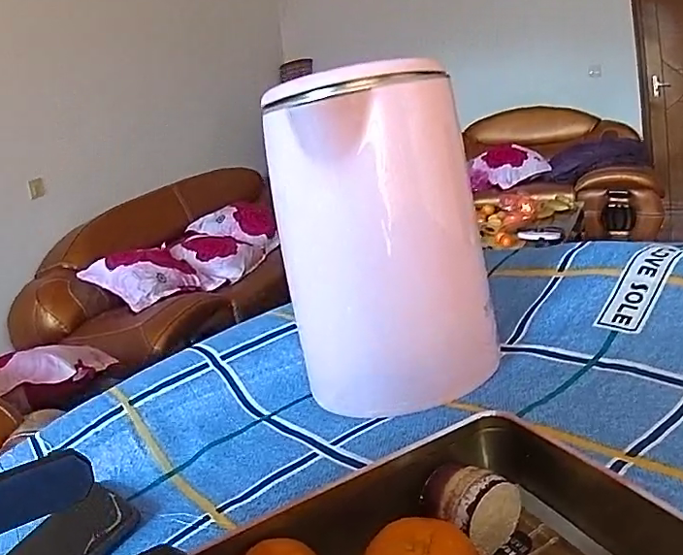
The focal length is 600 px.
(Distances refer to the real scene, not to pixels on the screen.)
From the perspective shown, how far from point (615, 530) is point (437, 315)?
0.187 metres

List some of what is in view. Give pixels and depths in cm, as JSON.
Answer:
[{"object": "tall pink kettle", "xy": [384, 244], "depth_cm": 35.0}]

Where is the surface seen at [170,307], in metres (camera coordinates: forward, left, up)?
(2.148, 0.634, -0.078)

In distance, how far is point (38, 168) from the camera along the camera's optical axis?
273.0cm

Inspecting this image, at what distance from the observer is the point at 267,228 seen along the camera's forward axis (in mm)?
3068

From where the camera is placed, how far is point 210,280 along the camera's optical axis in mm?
2493

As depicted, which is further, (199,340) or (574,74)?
(574,74)

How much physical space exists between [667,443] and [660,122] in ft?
13.699

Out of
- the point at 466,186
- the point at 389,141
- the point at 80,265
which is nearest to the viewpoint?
the point at 389,141

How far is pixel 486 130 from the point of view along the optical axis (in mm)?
3760

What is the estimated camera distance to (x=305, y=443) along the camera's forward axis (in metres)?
0.360

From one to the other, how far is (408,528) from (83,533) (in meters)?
0.222

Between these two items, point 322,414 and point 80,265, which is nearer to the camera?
point 322,414

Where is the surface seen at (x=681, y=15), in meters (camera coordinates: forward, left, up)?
(3.444, -2.139, 2.017)

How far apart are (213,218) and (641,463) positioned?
9.569ft

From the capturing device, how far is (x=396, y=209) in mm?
345

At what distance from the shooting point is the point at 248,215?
10.217ft

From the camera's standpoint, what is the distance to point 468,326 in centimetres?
37.3
